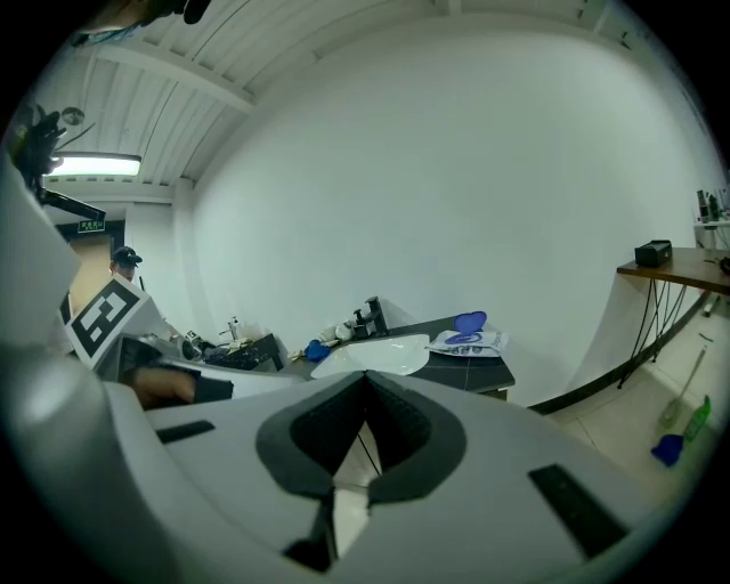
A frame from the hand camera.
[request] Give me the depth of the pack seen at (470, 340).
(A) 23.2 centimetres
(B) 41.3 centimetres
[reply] B
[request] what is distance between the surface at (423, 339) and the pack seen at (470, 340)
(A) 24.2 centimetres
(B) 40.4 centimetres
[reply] A
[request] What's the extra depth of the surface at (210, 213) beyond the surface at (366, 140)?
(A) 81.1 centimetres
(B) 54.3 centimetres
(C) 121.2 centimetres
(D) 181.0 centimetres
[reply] B
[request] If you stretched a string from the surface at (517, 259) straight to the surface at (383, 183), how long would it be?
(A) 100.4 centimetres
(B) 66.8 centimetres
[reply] B
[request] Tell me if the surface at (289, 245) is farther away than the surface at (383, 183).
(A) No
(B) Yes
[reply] B
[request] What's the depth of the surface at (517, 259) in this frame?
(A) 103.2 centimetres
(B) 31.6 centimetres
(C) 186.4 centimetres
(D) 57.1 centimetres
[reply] D
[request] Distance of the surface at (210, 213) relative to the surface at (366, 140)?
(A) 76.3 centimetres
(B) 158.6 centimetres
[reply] B
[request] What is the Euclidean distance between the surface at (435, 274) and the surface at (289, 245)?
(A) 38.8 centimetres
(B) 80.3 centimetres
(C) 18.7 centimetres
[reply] B
